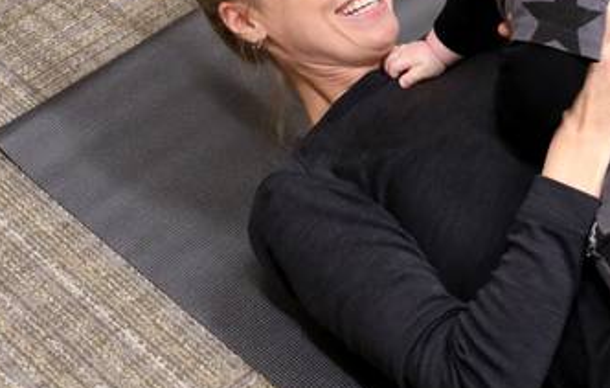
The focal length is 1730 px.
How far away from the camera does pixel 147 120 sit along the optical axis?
7.36ft

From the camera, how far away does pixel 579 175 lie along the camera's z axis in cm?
162

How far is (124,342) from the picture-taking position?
6.63 feet

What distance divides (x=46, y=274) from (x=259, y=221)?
0.41 metres

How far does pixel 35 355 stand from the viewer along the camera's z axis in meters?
2.02

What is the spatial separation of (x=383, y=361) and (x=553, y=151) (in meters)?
0.26

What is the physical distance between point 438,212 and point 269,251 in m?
0.19

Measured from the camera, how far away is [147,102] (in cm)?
226

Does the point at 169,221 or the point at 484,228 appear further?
the point at 169,221

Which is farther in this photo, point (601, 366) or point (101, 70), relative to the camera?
point (101, 70)

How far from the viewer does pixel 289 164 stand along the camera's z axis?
1811 millimetres

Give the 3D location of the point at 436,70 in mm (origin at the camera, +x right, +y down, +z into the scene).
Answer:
(140, -131, 1842)

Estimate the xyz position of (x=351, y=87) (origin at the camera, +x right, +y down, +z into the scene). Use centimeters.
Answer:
(5, -11, 187)

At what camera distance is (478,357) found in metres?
1.62

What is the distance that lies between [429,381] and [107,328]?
1.70ft

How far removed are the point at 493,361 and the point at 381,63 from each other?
42cm

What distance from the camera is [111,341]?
79.7 inches

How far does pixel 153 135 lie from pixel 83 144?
89 millimetres

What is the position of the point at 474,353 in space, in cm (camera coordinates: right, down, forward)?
(16, 15, 162)

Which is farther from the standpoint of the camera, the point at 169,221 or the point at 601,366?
the point at 169,221

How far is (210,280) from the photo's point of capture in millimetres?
2056
